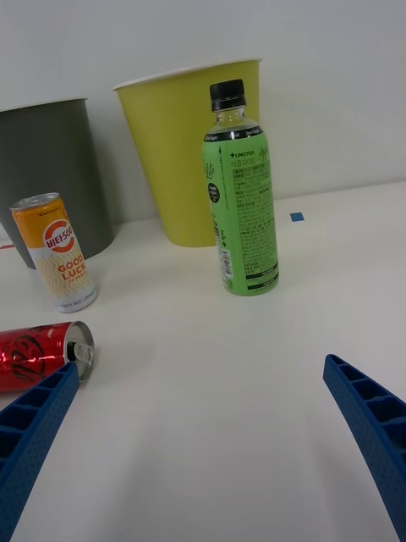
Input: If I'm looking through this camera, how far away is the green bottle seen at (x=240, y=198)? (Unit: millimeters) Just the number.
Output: 308
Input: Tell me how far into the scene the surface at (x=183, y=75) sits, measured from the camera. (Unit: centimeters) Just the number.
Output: 37.3
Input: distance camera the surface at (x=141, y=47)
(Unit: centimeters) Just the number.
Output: 52.2
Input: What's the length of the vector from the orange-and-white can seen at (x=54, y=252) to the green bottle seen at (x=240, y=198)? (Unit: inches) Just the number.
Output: 8.3
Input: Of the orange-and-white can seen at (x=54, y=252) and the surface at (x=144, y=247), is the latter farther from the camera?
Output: Yep
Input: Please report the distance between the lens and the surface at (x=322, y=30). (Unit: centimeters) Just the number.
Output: 50.0
